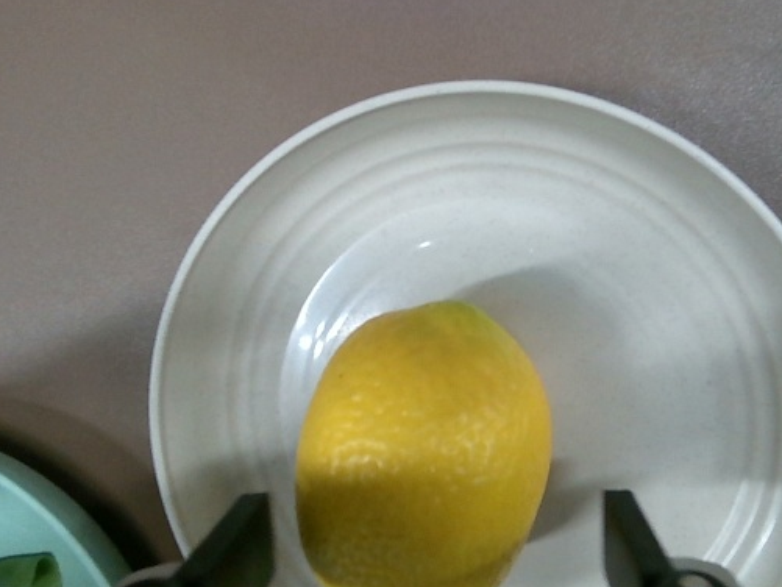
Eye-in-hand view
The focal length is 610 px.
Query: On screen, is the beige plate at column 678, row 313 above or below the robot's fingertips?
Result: above
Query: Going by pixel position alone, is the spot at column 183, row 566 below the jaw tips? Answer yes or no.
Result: yes
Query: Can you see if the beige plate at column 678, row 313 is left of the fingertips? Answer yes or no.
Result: no
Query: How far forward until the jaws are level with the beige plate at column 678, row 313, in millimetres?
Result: roughly 8 millimetres
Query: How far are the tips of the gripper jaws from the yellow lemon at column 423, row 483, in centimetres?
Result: roughly 4.1 centimetres
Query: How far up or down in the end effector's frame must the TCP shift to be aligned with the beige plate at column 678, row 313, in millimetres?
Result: up: 51 millimetres
